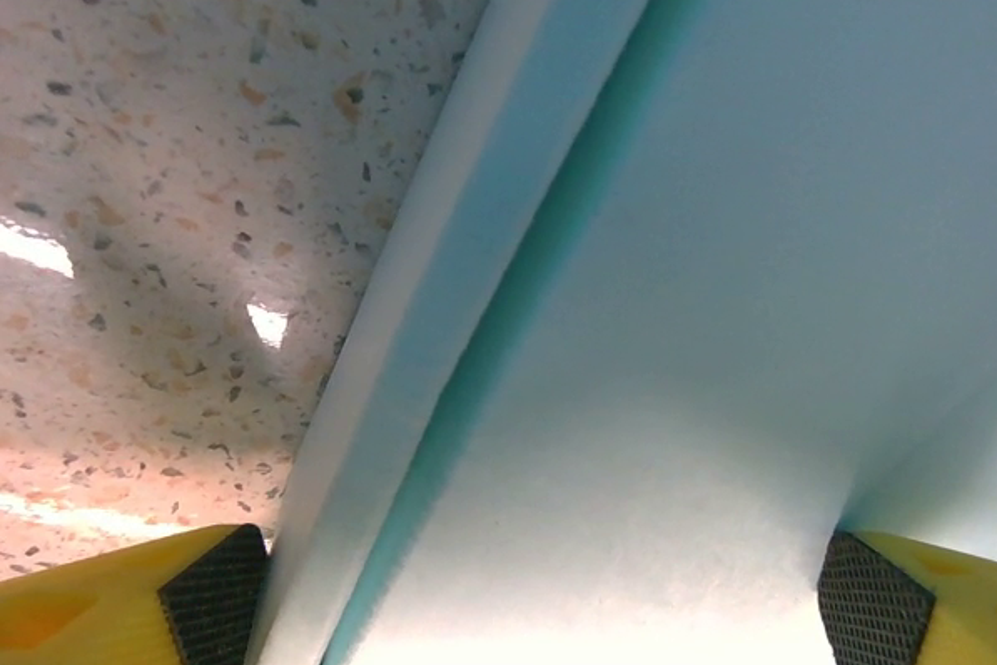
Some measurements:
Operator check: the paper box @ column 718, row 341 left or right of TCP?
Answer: right
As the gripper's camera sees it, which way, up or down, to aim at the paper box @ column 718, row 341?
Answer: up
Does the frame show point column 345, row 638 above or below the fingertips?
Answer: below
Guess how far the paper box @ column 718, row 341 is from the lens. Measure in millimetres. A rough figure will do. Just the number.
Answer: 69
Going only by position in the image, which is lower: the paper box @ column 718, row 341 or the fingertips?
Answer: the fingertips
